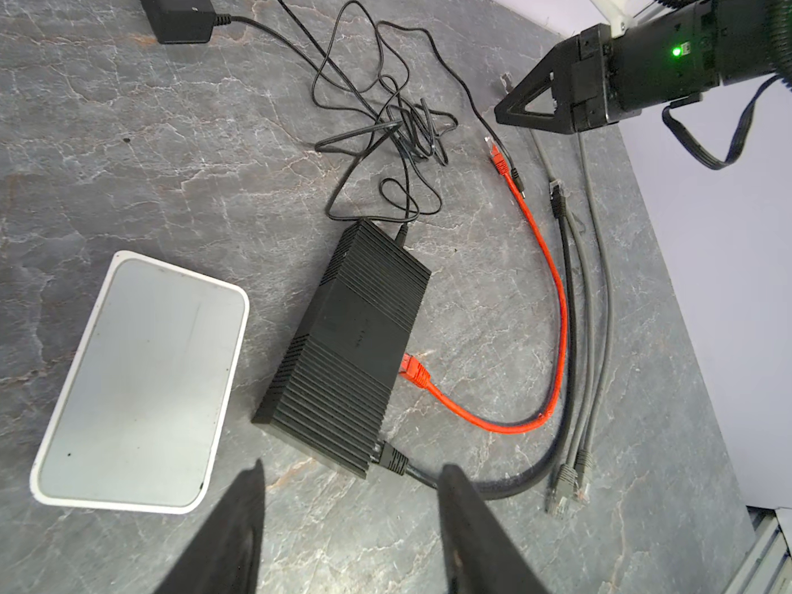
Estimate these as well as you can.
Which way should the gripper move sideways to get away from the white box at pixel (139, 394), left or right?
right
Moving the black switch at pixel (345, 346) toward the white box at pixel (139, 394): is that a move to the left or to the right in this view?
left
